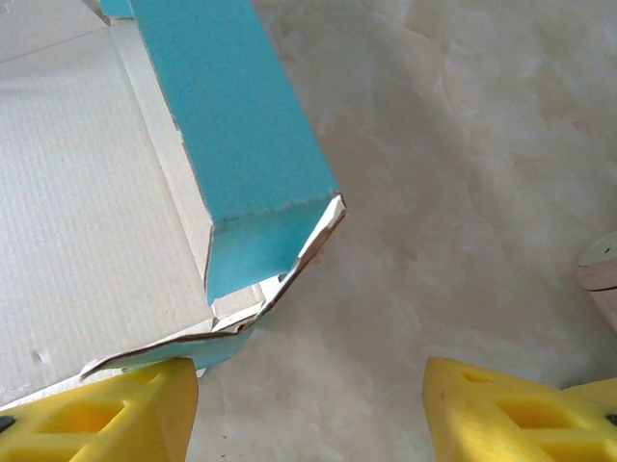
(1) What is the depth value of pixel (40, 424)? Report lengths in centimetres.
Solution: 6
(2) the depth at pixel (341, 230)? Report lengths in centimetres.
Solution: 20
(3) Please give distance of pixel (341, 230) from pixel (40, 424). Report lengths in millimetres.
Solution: 157
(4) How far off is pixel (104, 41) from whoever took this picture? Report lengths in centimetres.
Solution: 23
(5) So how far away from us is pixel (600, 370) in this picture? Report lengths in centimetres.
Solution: 19
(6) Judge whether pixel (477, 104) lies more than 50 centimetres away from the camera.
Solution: No
